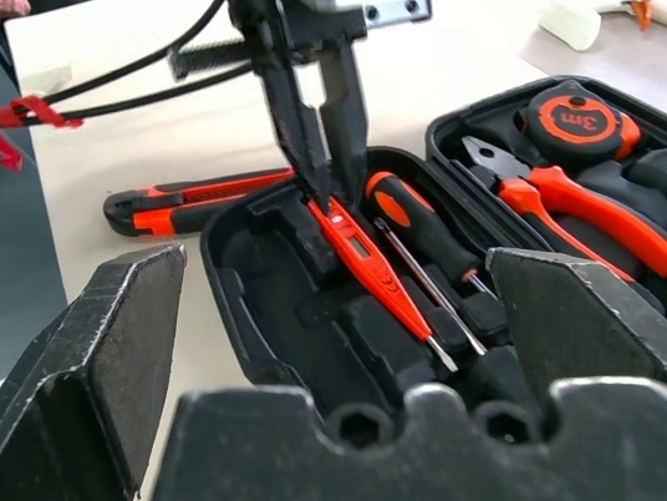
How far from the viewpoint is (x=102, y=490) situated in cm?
6.2

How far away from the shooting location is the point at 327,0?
167mm

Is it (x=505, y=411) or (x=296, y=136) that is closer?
(x=505, y=411)

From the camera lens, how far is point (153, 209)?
0.277 metres

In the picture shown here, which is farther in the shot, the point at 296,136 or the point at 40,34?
the point at 40,34

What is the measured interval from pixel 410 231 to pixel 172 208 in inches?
5.27

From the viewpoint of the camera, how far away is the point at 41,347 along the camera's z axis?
0.058 m

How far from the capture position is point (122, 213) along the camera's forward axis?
0.902 feet

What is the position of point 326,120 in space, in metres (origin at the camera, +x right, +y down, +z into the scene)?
(-0.003, -0.065, 0.244)

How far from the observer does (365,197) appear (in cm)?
28.4

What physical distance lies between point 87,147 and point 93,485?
32.2cm

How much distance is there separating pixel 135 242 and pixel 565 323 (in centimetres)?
25.0

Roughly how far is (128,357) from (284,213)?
203 millimetres

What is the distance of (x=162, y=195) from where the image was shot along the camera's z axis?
28.2 cm

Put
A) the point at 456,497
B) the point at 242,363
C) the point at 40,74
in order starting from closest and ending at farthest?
1. the point at 456,497
2. the point at 242,363
3. the point at 40,74

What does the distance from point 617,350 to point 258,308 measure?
19.9cm

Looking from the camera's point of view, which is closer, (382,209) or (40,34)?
(382,209)

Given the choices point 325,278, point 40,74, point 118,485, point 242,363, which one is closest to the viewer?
point 118,485

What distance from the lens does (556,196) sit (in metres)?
0.270

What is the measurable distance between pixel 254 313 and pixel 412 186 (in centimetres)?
11.9

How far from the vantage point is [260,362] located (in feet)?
0.686

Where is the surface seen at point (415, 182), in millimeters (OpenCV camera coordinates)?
(47, -40, 289)

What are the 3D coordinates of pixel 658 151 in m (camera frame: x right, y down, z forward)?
(0.184, -0.056, 0.285)
